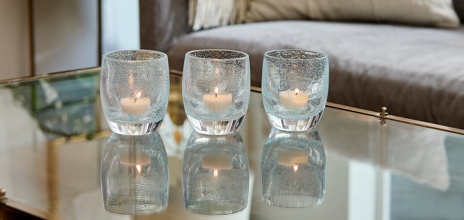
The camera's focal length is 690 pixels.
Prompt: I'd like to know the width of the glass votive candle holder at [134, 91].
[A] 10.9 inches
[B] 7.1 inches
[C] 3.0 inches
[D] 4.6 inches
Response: C

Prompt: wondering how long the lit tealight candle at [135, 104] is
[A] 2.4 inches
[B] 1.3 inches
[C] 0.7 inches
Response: B

